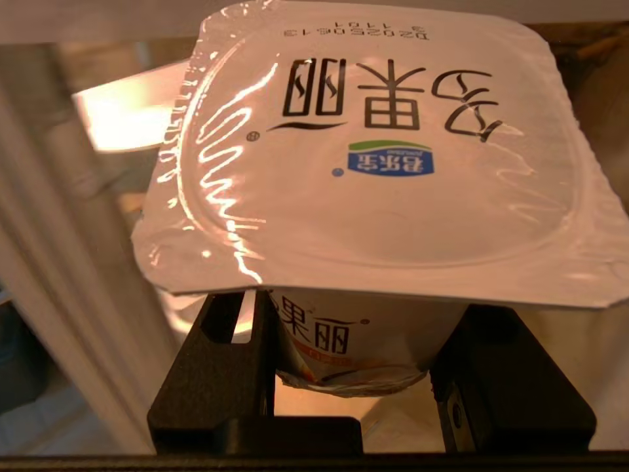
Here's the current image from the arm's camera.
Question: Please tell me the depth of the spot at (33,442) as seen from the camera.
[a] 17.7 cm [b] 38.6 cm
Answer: b

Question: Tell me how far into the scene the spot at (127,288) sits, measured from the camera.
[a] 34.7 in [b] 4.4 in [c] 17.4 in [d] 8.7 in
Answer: d

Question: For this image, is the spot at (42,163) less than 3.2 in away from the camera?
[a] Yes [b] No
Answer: b

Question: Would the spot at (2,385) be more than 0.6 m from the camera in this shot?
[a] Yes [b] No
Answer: b

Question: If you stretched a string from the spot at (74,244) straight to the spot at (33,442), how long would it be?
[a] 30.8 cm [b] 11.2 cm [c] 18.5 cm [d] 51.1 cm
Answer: a

